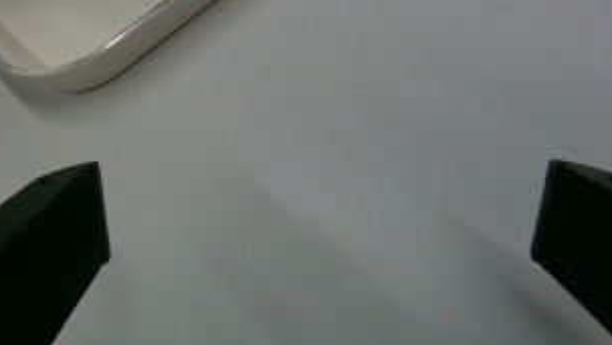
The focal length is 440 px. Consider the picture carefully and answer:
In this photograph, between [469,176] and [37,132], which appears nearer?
[469,176]

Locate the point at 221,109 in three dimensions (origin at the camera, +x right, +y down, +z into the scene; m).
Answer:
(-0.030, -0.022, 0.151)

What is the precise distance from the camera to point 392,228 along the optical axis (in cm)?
12.2

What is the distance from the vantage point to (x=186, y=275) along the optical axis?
0.121 metres

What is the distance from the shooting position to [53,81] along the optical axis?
15.1 cm

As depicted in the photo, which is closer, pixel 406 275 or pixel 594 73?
pixel 406 275

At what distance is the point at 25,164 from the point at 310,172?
0.334ft

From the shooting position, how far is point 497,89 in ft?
0.464

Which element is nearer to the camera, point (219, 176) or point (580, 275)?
point (580, 275)

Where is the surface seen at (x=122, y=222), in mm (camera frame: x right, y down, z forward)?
(-56, 15, 132)

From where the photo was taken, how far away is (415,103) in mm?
142

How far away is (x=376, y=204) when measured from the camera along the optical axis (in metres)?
0.126

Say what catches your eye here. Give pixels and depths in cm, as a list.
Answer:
- tray (33,33): 18.6 cm

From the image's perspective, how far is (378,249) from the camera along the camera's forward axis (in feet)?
0.391

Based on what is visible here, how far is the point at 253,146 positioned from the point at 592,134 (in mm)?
100

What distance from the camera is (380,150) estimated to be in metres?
0.135

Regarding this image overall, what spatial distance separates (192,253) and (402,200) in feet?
0.200
